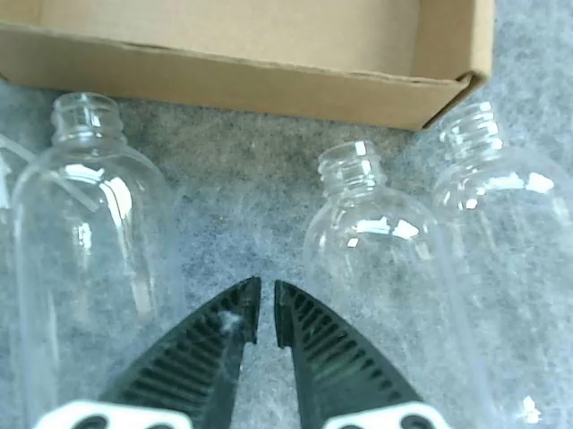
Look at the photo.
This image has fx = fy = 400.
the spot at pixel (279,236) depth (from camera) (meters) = 0.140
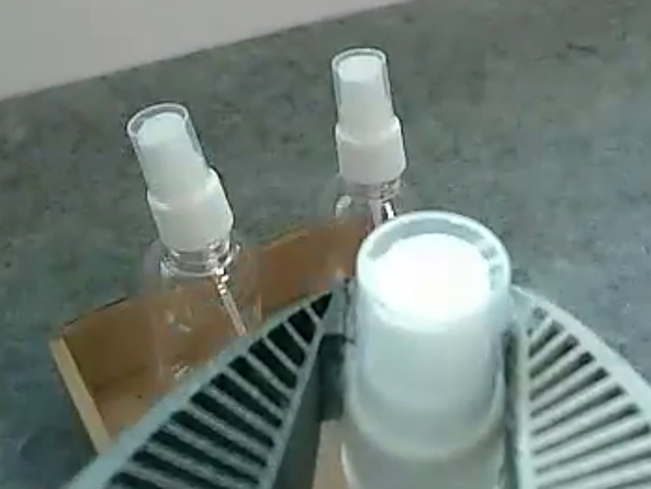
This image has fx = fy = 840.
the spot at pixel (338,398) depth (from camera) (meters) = 0.122
